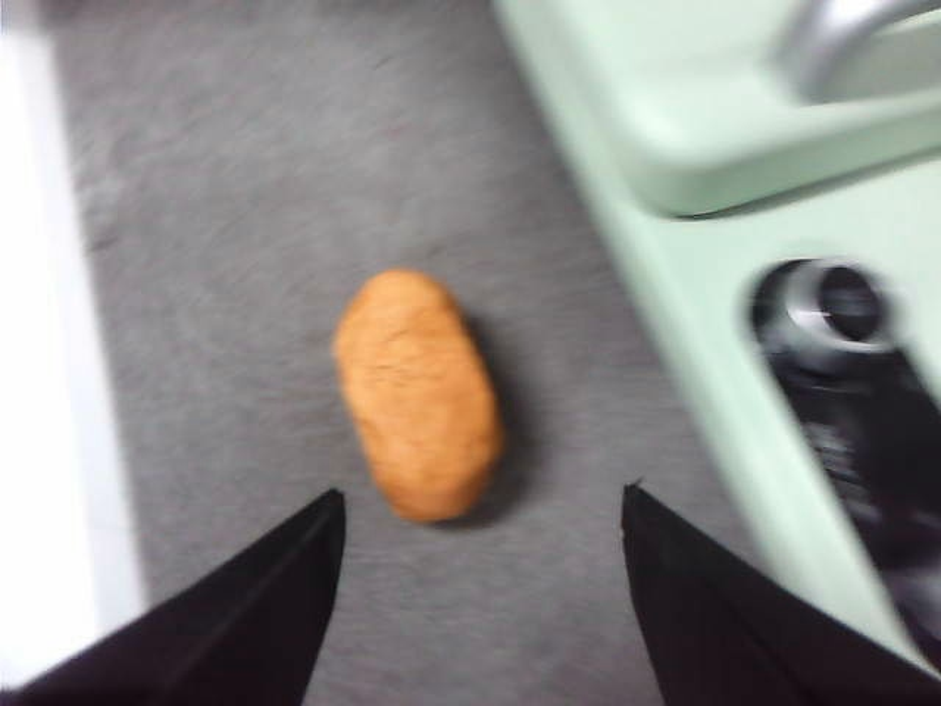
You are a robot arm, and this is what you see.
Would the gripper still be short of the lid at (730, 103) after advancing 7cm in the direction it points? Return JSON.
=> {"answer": true}
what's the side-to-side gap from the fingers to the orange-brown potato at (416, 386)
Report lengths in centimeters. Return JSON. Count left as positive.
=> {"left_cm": 2.2}
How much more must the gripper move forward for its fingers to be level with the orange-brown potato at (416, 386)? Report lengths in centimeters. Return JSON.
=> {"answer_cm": 9.4}
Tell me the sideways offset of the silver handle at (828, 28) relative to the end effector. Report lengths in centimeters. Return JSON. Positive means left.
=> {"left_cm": -10.1}
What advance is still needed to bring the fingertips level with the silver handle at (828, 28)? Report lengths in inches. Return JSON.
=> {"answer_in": 4.4}
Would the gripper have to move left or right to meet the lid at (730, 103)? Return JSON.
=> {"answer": "right"}
